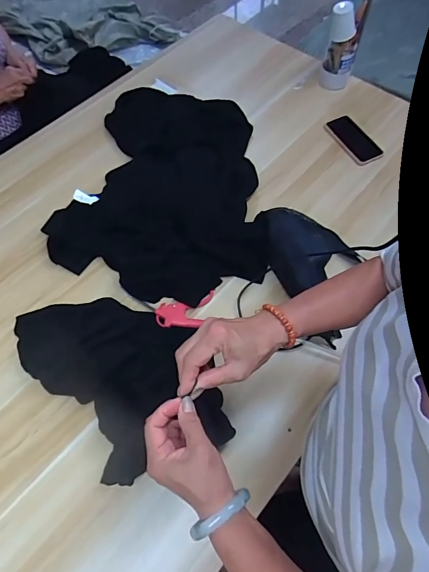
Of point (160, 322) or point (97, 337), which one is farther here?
point (160, 322)

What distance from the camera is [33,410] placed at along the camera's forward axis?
666mm

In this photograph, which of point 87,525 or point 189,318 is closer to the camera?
point 87,525

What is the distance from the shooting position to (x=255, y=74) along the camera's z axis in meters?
1.09

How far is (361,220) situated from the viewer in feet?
2.79

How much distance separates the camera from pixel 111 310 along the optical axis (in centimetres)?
72.7

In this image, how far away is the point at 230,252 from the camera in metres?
0.77

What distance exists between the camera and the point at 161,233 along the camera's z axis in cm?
80.5

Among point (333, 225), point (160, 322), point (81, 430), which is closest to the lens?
point (81, 430)

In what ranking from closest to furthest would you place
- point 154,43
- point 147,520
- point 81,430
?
1. point 147,520
2. point 81,430
3. point 154,43

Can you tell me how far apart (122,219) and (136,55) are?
1.92 metres

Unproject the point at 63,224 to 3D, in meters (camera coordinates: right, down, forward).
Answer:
(-0.341, -0.138, 0.843)

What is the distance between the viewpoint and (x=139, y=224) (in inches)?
32.59

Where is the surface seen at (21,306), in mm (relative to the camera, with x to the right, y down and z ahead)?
(-398, 43, 773)

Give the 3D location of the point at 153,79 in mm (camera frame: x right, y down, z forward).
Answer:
(-175, -593, 1077)

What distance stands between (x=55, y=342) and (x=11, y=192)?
445mm

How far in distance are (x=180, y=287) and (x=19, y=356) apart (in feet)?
1.09

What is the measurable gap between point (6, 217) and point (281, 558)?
2.865 feet

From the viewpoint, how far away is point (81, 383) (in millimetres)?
650

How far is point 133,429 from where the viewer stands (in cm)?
62.8

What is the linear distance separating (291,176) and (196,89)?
1.372 feet

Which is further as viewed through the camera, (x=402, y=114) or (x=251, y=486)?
(x=402, y=114)

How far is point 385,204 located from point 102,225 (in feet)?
2.12
